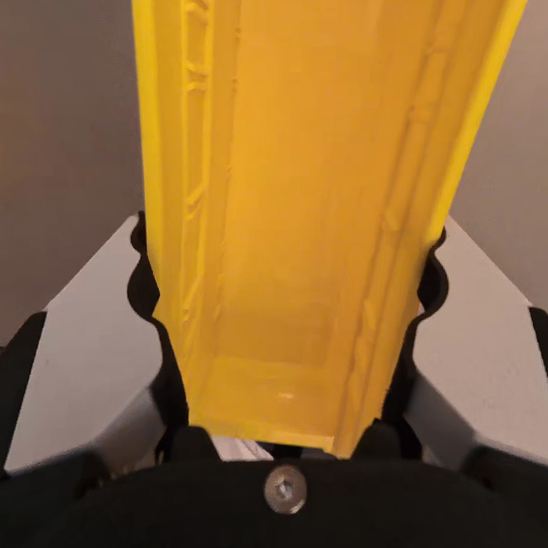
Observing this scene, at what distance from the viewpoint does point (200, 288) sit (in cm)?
18.3

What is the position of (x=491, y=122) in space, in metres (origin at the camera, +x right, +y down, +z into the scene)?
(0.213, -0.149, 0.332)

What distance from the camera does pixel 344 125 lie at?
0.605 ft

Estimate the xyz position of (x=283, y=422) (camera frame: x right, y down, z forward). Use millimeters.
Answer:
(6, 83, 221)

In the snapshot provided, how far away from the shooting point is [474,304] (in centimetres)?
8.5

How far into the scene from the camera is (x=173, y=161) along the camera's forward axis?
0.401 ft

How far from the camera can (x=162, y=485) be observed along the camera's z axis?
0.055 metres

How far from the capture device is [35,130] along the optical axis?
426 millimetres

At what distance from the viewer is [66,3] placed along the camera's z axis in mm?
360

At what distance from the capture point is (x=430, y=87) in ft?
0.386

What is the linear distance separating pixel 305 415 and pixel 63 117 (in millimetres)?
413

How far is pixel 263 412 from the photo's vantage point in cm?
22.5

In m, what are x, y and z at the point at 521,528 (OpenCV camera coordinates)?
(0.032, 0.032, 0.049)
